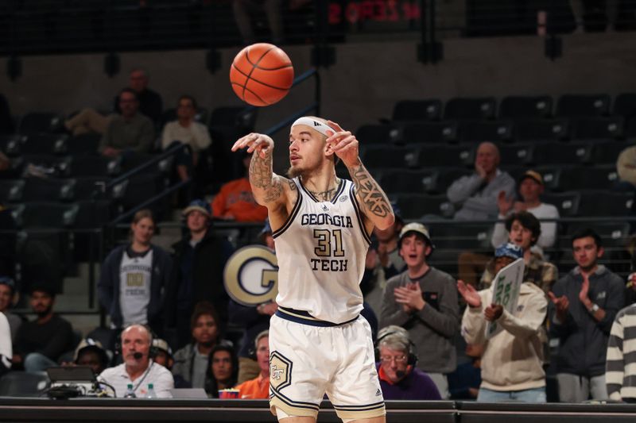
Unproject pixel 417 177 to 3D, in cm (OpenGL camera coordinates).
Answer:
(108, 37, -2241)

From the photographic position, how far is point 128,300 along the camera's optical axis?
18.4 meters

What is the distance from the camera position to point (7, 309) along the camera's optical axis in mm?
19237

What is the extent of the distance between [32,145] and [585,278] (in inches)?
489

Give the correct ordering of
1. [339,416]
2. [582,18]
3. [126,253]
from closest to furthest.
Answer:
[339,416] < [126,253] < [582,18]

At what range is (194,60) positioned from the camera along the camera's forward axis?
28.6 m

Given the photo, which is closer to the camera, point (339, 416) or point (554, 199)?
point (339, 416)

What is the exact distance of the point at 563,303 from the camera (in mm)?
15298

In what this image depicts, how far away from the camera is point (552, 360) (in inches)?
681

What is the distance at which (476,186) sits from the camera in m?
20.1

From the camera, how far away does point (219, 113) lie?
26851mm

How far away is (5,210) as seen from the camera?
22.2 metres

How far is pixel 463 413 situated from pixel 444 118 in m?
13.3

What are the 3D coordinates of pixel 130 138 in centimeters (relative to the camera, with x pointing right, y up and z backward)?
(-229, 90, -2538)

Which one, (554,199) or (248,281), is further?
(554,199)

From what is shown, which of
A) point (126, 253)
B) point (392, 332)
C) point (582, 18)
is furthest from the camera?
point (582, 18)

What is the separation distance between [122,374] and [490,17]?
11.1m

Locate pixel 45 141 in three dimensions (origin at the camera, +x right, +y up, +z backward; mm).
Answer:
(-3515, 903, -26754)

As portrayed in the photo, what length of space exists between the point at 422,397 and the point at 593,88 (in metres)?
12.4

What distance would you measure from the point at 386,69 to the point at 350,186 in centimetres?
1662

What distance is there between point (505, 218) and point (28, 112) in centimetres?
1271

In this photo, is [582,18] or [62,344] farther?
[582,18]

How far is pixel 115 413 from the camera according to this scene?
1281 cm
